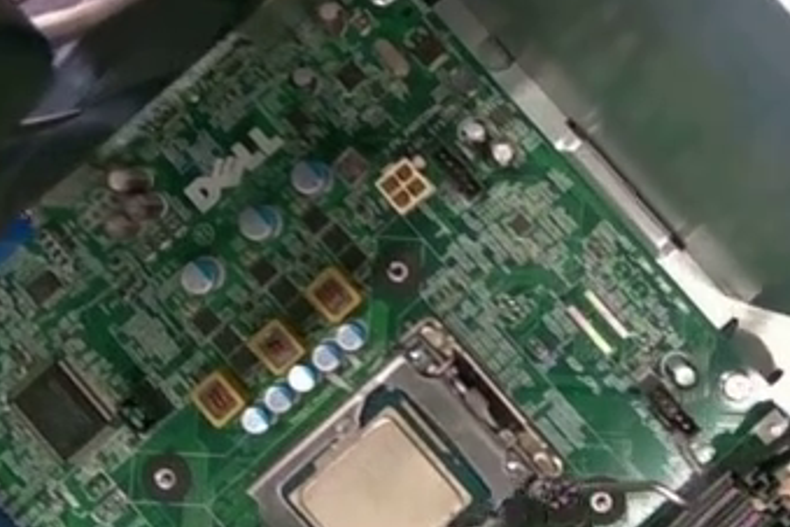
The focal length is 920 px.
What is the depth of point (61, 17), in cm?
16.4
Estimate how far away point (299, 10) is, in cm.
22.4
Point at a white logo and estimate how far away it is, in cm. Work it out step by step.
Position in the image: (224, 173)
Edge pixels: (193, 201), (269, 135)
Apparent size = √((269 - 193)² + (201 - 135)²) = 101 px
Physical size ≈ 2.5 cm
Depth = focal length · physical size / apparent size = 920 · 2.5 / 101 = 22.8 cm
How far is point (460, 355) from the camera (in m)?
0.224
